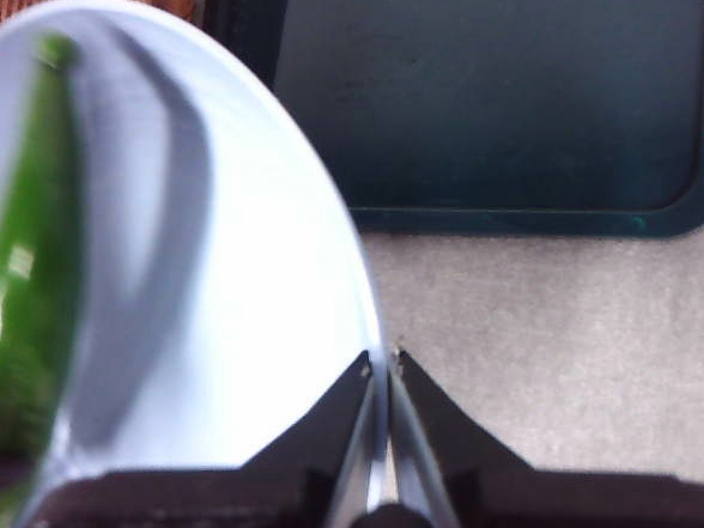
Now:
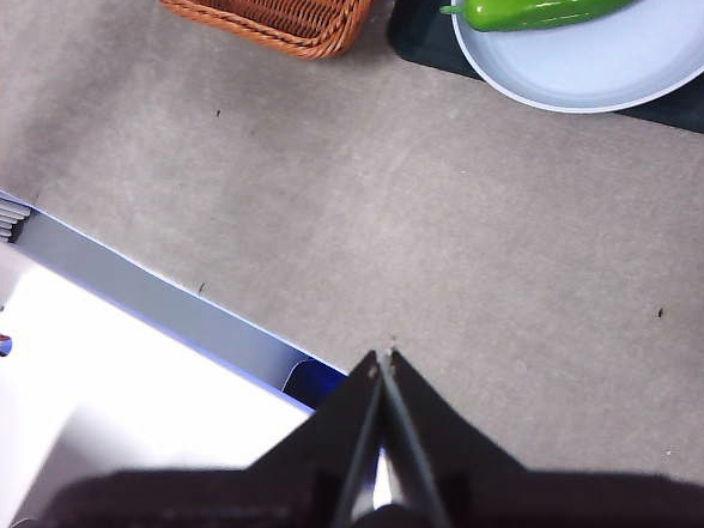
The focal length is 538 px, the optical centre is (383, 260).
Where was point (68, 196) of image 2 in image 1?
out of view
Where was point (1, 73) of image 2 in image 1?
out of view
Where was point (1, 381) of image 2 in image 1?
out of view
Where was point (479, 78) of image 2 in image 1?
hidden
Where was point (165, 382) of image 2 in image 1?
out of view
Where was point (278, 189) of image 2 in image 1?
hidden
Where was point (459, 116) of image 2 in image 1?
hidden
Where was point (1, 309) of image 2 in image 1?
out of view
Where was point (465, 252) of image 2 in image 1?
hidden
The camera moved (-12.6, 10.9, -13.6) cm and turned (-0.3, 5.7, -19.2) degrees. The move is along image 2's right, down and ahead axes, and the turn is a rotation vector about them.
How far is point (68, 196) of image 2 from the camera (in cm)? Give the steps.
Same point in image 1: out of view, so can't triangulate
Estimated depth ≈ 52.1 cm
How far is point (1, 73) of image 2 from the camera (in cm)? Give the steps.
Same point in image 1: out of view, so can't triangulate
Estimated depth ≈ 58.8 cm
